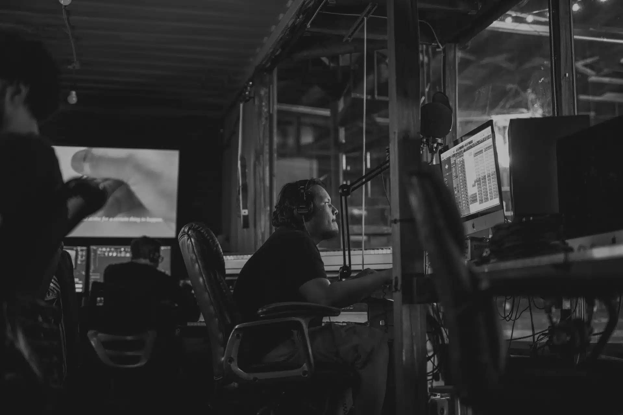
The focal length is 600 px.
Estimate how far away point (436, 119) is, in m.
2.584
